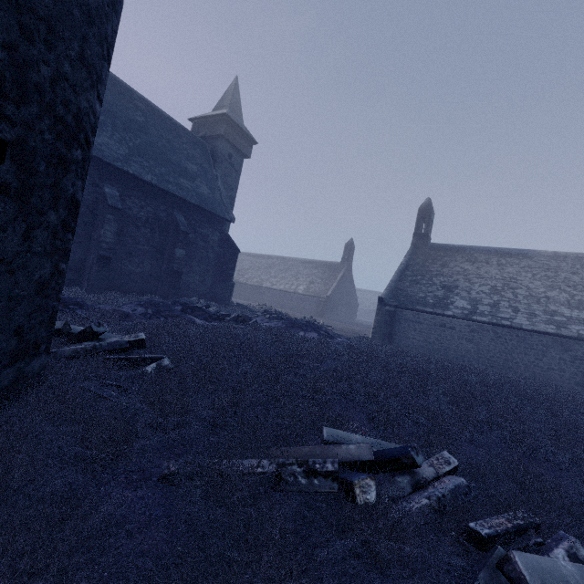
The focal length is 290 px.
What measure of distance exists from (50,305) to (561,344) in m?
21.9

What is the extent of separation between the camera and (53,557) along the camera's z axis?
4.94 feet

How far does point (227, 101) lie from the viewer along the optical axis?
25.1 m

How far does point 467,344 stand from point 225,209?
19.4 meters

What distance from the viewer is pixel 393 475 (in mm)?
3330

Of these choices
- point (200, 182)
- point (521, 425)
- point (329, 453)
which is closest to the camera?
point (329, 453)

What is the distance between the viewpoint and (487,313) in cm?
1819

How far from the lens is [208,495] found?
2332 millimetres

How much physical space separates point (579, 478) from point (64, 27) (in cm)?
820

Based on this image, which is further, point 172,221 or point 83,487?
point 172,221

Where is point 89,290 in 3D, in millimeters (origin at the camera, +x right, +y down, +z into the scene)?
(-10031, -68, 14492)

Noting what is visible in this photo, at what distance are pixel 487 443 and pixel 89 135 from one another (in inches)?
314

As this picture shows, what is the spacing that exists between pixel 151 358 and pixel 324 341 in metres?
8.26

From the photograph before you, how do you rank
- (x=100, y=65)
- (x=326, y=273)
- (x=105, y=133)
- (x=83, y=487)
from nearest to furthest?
(x=83, y=487), (x=100, y=65), (x=105, y=133), (x=326, y=273)

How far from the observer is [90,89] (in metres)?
3.53

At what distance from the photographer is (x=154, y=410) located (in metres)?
3.64

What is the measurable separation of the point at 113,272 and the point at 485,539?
18.3 m

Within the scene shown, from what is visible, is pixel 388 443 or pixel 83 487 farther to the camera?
pixel 388 443

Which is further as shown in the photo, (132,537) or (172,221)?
(172,221)

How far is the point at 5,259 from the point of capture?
8.54 feet

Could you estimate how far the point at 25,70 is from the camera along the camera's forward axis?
238 cm

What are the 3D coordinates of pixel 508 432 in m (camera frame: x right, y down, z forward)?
(4.37, 2.84, 5.89)

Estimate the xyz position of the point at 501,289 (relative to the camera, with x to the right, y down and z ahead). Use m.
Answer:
(14.03, -0.15, 19.56)
